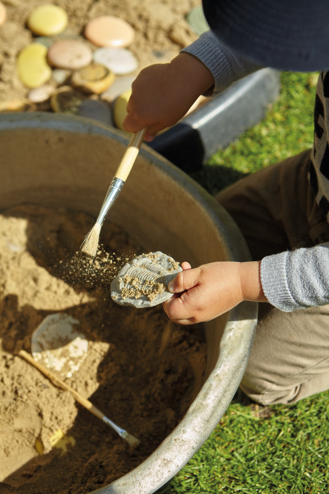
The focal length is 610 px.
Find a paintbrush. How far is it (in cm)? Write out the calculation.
Location: (113, 191)
Edge pixels: (86, 253), (144, 128)
Size in the image = sqrt((144 - 86)^2 + (253 - 128)^2) = 138 px
Real size: about 13.2 cm
Distance = focal length * real size / size in the image = 610 * 13.2 / 138 = 58.3 cm
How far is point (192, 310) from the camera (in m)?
0.532
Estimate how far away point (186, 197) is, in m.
0.623
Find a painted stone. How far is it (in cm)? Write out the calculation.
Location: (109, 32)
Edge pixels: (85, 28), (134, 35)
Size in the image = sqrt((134 - 85)^2 + (35 - 28)^2) = 49 px
Real size: about 8.0 cm
Distance = focal length * real size / size in the image = 610 * 8.0 / 49 = 99.6 cm
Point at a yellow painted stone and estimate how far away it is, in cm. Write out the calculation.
Location: (33, 65)
Edge pixels: (32, 43), (35, 87)
Size in the image = sqrt((35 - 32)^2 + (87 - 43)^2) = 44 px
Real size: about 6.9 cm
Distance = focal length * real size / size in the image = 610 * 6.9 / 44 = 95.7 cm
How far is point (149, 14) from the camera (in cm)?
103.6
